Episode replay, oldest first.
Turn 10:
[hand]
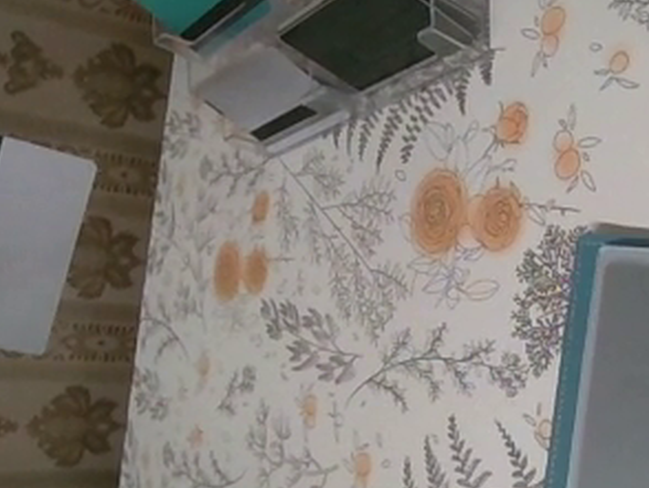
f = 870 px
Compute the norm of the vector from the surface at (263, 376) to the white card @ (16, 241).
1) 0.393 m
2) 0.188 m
2
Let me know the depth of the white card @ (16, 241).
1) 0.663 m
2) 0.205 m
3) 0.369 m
3
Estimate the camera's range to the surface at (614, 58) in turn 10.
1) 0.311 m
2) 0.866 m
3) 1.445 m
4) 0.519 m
1
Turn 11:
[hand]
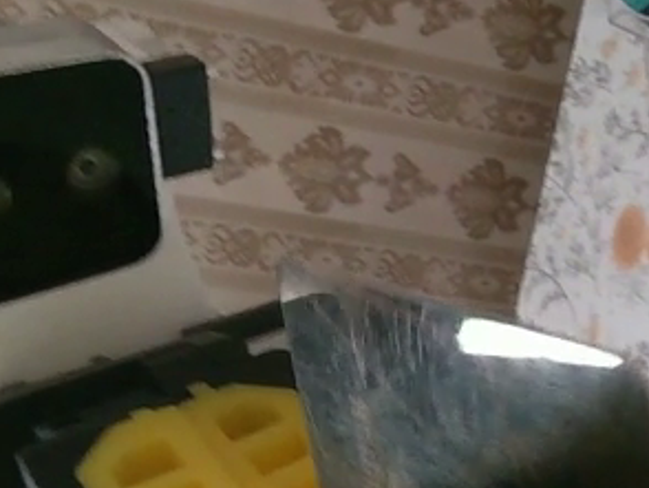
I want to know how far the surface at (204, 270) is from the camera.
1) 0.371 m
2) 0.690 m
2
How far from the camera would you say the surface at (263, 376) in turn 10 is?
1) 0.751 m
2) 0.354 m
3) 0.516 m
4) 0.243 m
3
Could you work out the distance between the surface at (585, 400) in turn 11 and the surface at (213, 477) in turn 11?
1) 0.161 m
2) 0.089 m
2
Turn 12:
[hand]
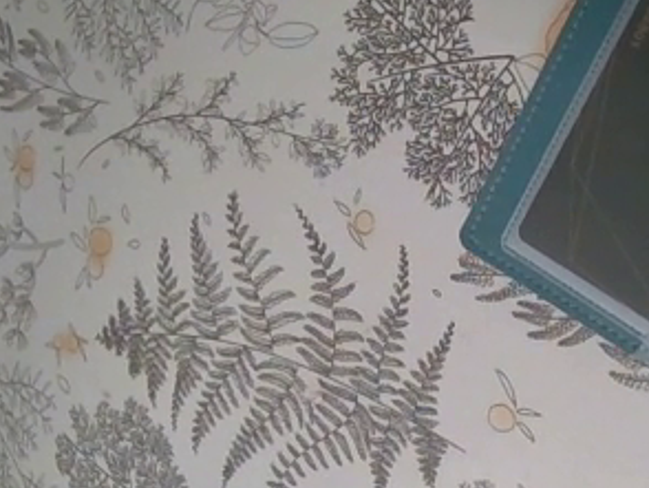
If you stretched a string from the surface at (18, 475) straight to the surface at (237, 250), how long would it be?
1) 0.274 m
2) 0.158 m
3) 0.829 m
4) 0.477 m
2
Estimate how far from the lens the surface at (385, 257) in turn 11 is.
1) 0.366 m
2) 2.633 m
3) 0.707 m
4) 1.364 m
3
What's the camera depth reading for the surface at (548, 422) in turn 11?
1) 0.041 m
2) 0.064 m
2
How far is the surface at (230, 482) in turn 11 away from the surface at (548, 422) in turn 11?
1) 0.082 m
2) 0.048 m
1
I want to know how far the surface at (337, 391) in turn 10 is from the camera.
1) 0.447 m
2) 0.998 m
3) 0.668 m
1
